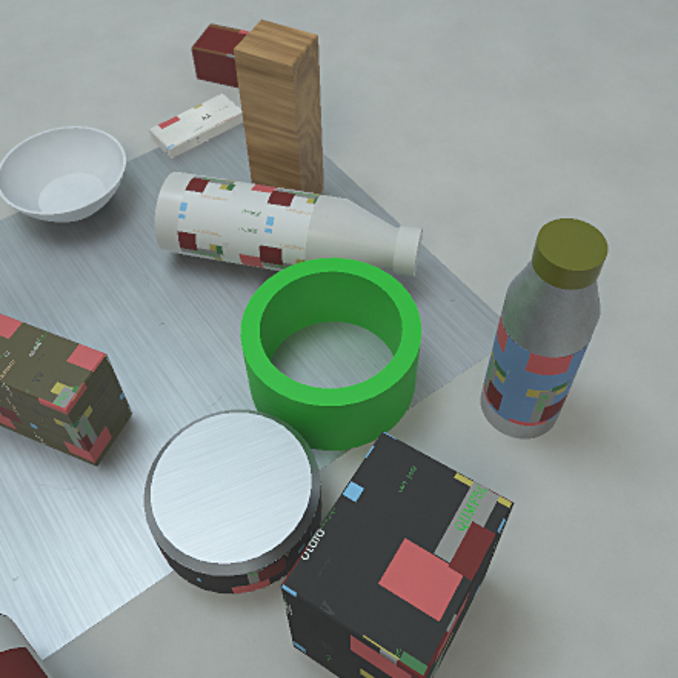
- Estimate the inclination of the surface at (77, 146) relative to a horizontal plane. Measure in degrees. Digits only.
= 55
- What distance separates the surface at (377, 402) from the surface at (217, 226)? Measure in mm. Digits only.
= 152
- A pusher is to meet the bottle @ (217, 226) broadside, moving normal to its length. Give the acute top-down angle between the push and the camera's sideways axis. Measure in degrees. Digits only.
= 76
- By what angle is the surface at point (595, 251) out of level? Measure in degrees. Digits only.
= 1
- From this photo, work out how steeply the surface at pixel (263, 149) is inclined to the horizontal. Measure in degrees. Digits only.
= 90
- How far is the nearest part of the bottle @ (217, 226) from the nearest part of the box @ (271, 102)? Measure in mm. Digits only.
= 9
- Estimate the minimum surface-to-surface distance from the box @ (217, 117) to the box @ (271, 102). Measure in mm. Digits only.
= 60
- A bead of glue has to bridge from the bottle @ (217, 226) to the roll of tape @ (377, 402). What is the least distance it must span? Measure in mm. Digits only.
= 9
